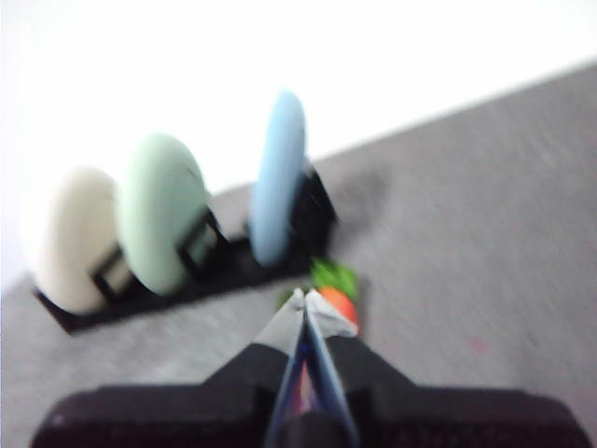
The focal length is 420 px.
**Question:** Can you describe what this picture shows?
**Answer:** A blurry view past a dark gripper shows cream, pale green and light blue plates standing in a black rack on a grey surface, with a small orange object with a green top near the gripper's tips.

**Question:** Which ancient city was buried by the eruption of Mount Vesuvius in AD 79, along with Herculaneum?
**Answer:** Pompeii

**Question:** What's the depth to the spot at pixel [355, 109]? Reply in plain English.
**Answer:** It's about 76.0 centimetres away.

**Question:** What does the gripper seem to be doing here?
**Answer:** It seems to be reaching for or holding the small orange object with a green top.

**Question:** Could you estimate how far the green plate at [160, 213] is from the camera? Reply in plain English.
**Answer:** 44.7 centimetres, roughly.

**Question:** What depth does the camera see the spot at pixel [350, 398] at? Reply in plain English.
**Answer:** Depth: 7.2 centimetres.

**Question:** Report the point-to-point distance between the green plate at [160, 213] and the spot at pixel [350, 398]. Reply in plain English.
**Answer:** They're about 41.0 centimetres apart.

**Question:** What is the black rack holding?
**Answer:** Three pastel-coloured plates

